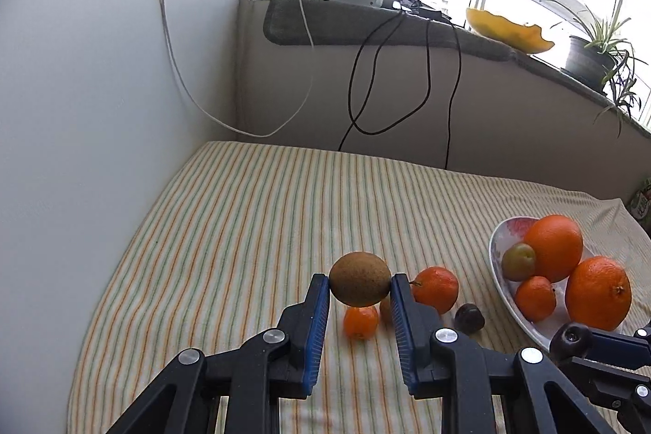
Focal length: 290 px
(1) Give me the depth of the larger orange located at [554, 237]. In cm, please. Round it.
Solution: 21 cm.
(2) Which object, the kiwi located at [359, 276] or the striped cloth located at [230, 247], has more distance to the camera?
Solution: The striped cloth.
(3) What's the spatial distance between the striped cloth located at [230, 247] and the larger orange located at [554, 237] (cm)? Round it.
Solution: 29 cm.
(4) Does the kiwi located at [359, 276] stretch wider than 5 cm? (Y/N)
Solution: N.
